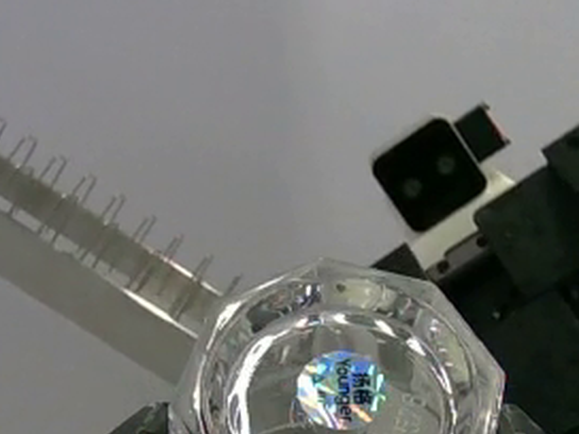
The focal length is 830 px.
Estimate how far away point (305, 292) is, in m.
0.128
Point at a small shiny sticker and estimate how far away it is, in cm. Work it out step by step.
Pixel: (343, 394)
Opposite edges: (296, 390), (384, 390)
Size in pixels = 384 - 296 = 88 px
Real size ≈ 1.3 cm
Depth = focal length × real size / size in pixels = 830 × 1.3 / 88 = 12.3 cm
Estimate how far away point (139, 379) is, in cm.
82.6
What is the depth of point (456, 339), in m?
0.125
